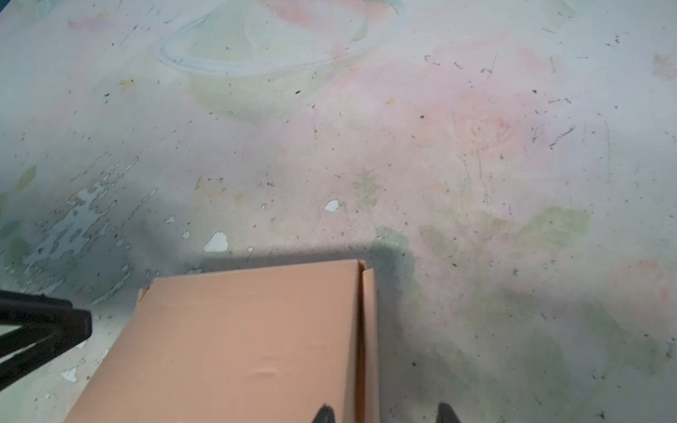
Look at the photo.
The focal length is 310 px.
Please tell me the depth of point (235, 393) as seen from the camera. Use inches.
Answer: 5.8
Please tell me the depth of point (546, 295) as seen from the camera. Use inches.
Answer: 7.4
Please tell me the depth of point (484, 12) as seen from the camera. Use inches.
Answer: 12.0
Please tell me the depth of point (417, 357) as seen from the camera. Use inches.
Answer: 7.7
Please tell me the depth of point (34, 194) as seen from the camera. Use inches.
Answer: 14.1
Please tell me the depth of point (586, 358) as seen from the camera. Use inches.
Answer: 6.5
how far away is point (391, 364) from the camera in this shot
Use inches.
Answer: 7.8
Please compute the straight-line distance between point (484, 12) and point (546, 295). Use inches.
Answer: 10.3
